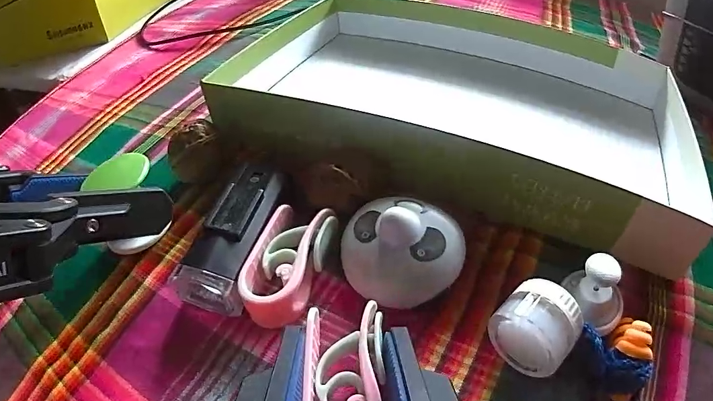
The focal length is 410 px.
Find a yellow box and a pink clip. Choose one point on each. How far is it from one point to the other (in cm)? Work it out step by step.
Yellow box: at (80, 10), depth ≈ 34.9 cm
Pink clip: at (285, 256), depth ≈ 14.4 cm
Offset in the image plane ≈ 37.9 cm
Depth offset = 34.9 − 14.4 = 20.5 cm
Total distance = √(offset in the image plane² + depth offset²) = √(37.9² + 20.5²) = 43.1 cm
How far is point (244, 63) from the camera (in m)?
0.214
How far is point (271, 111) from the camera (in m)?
0.181
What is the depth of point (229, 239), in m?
0.143
